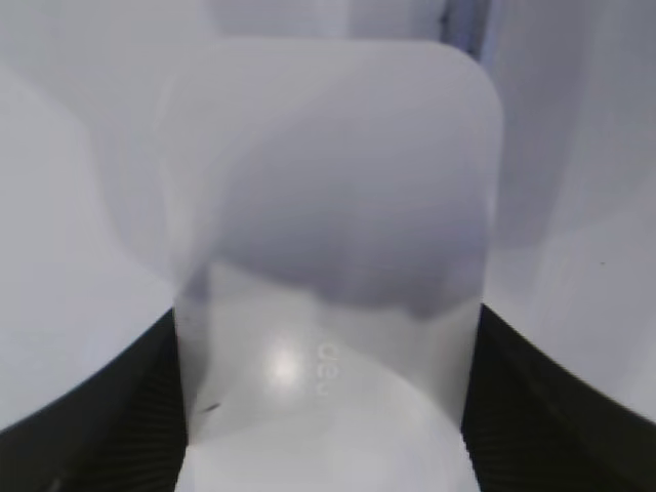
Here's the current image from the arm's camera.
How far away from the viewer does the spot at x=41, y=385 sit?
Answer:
19.4 centimetres.
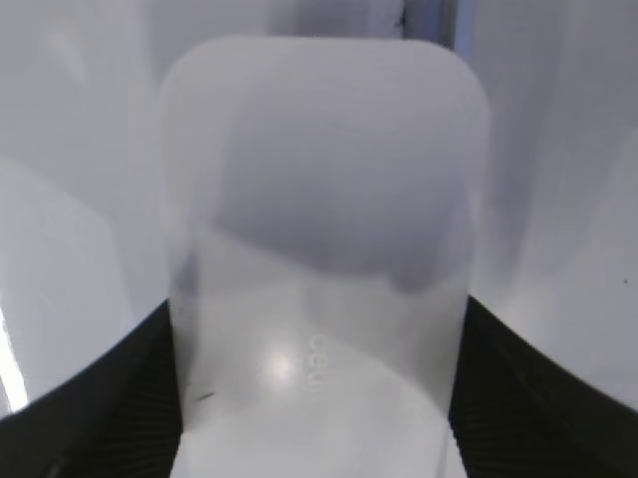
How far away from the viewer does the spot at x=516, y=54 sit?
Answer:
14.5 centimetres.
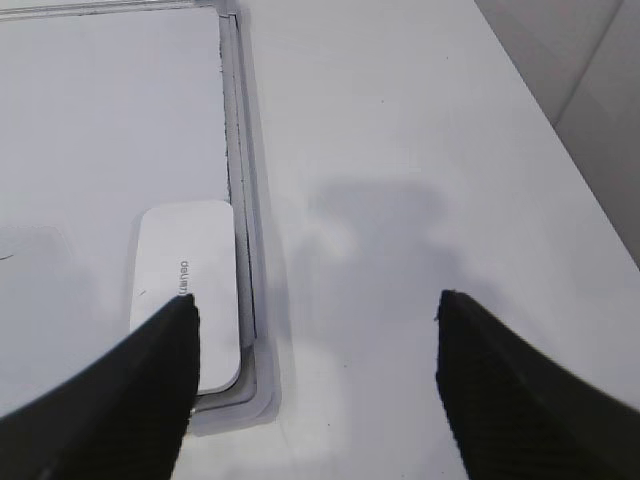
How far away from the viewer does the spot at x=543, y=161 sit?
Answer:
42.5 centimetres.
